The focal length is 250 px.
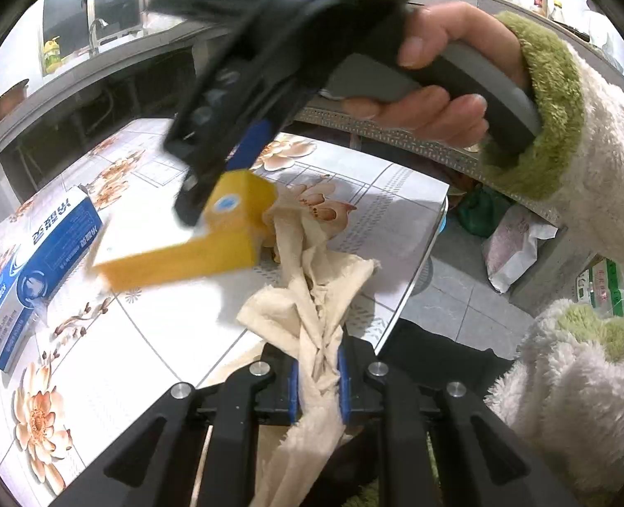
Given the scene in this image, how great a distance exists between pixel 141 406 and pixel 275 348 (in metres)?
0.084

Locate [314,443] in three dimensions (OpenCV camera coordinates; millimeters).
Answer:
(1, 72, 76)

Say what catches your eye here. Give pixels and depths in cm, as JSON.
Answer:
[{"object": "flowered table", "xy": [376, 213], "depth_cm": 17.9}, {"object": "white bag", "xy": [516, 246], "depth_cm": 58.0}, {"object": "crumpled beige tissue", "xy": [309, 287], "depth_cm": 11.7}]

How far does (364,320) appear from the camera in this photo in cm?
12.6

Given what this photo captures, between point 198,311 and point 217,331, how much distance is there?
19mm

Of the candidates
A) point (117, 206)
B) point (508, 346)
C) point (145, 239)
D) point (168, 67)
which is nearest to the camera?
point (145, 239)

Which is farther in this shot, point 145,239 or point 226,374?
point 145,239

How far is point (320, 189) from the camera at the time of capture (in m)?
0.199

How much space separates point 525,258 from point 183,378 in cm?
82.5

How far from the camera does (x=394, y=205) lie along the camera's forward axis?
18.3cm

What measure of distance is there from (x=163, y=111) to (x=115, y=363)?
1.570 meters

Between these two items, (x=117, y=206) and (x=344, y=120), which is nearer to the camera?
(x=117, y=206)

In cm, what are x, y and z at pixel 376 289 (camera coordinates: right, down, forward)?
(3.6, 2.0, 13.8)

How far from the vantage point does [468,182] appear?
2.387 feet

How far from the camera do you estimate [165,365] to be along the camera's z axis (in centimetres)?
10.8

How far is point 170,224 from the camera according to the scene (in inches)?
7.30

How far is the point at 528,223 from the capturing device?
537 millimetres

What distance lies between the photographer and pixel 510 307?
0.626 meters
